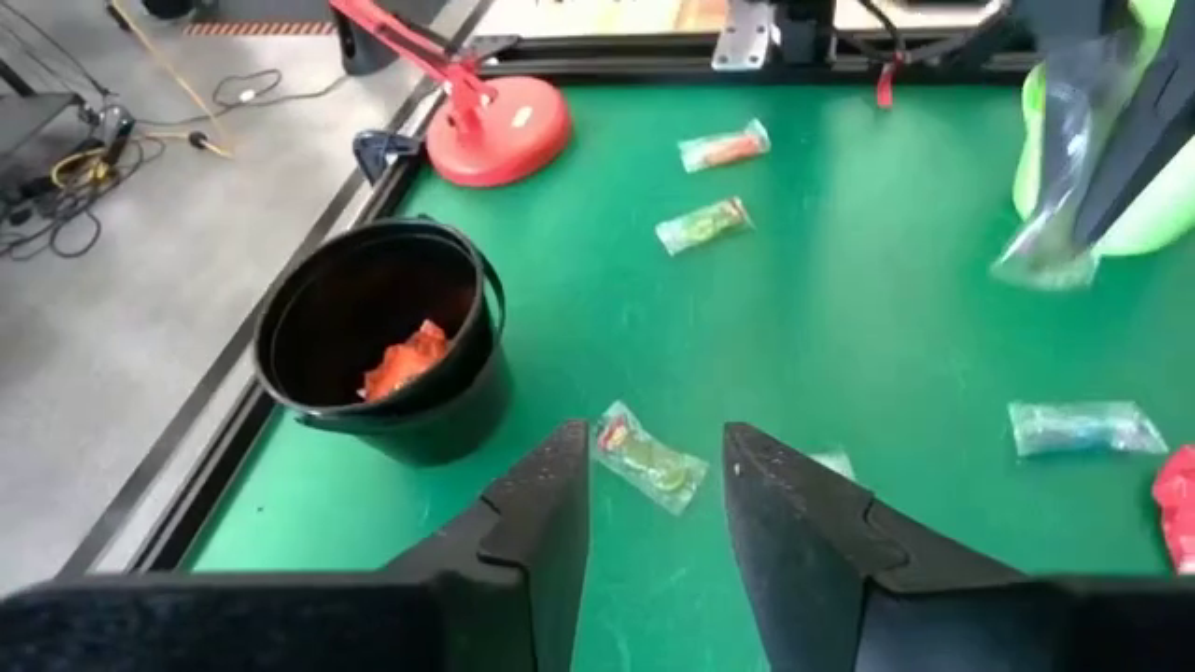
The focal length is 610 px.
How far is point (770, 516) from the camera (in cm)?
8.2
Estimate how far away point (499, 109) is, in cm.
60.6
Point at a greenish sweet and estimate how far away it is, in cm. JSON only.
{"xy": [650, 460], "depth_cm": 39.4}
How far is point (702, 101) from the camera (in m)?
0.60
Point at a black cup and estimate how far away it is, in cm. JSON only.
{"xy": [383, 348], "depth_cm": 46.0}
